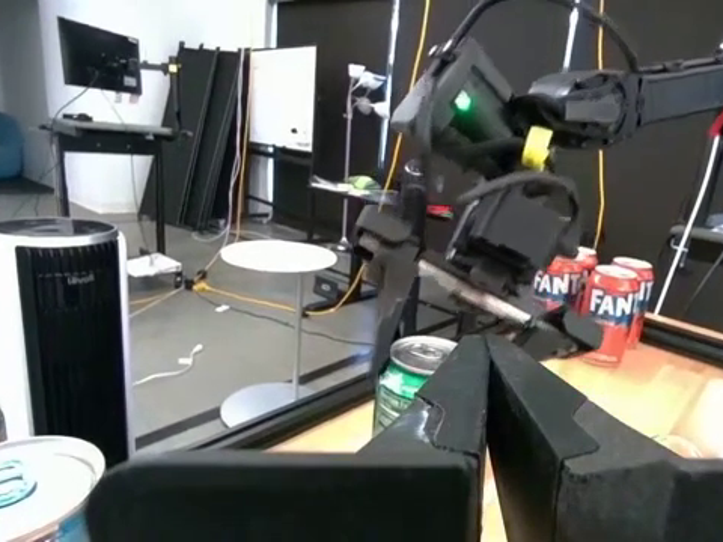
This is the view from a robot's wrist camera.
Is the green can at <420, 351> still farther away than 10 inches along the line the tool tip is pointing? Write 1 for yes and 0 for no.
0

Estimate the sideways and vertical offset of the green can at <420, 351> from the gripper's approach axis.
left: 0.7 inches, then down: 3.9 inches

